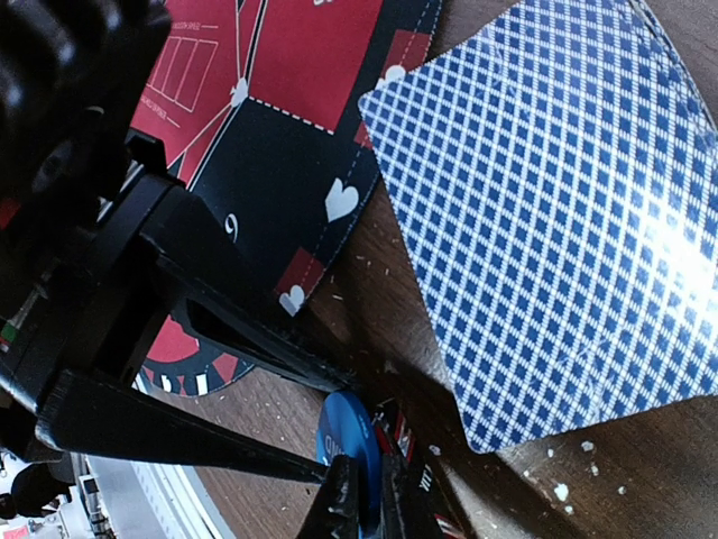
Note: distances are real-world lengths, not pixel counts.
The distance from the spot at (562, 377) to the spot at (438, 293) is 30 millimeters.
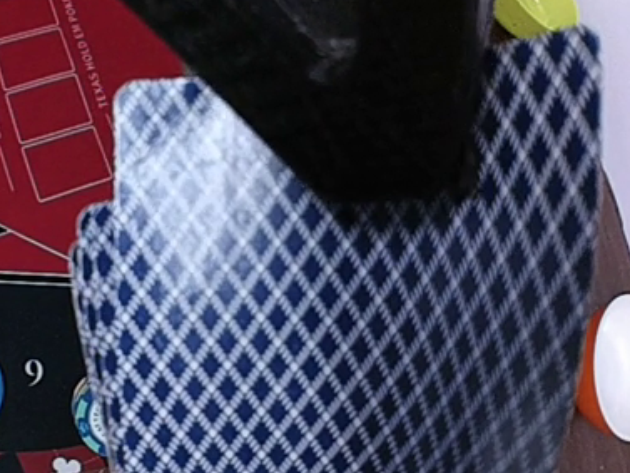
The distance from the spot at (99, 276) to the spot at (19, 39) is 315 millimeters.
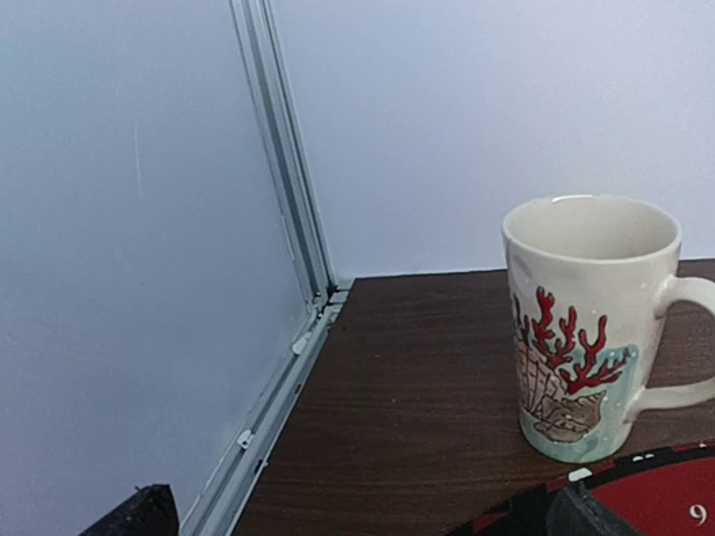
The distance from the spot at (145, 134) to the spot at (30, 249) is 127 millimeters.
